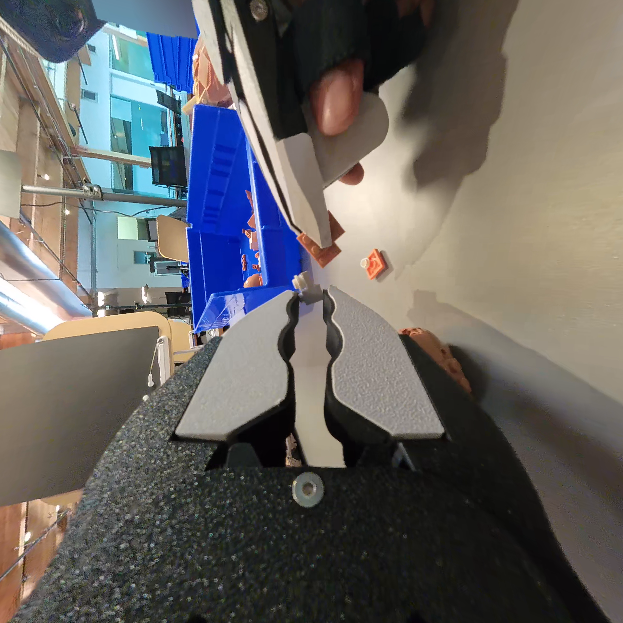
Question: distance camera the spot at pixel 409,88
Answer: 15.9 centimeters

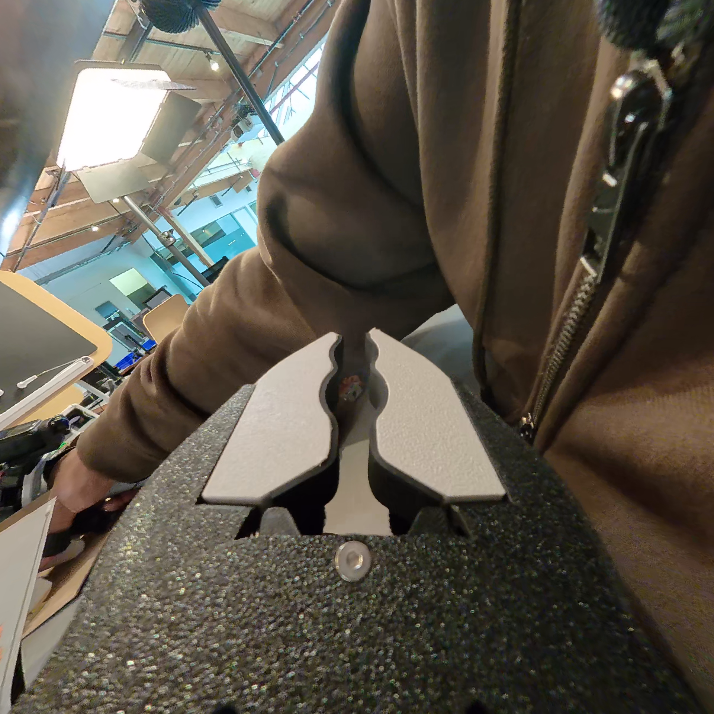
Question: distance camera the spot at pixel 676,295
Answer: 7.3 centimeters

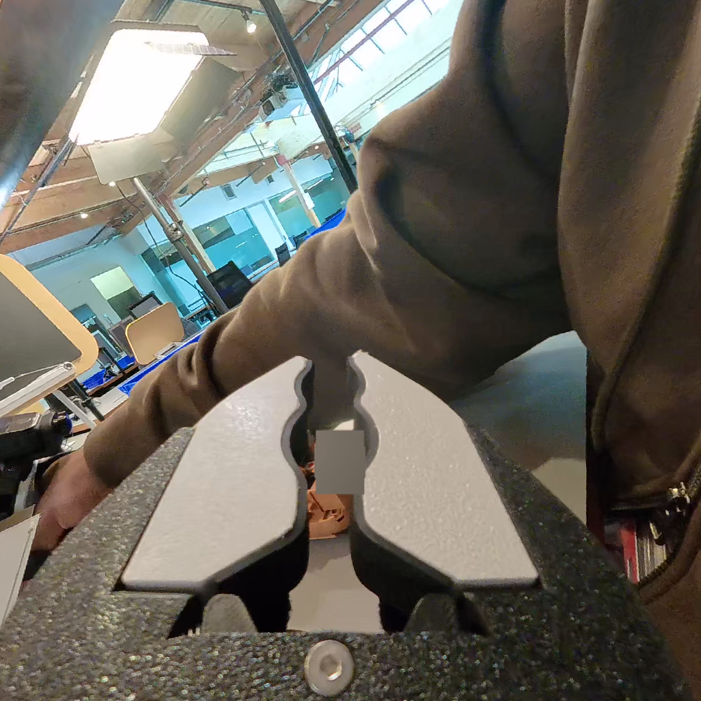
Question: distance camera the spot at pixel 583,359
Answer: 28.1 centimeters

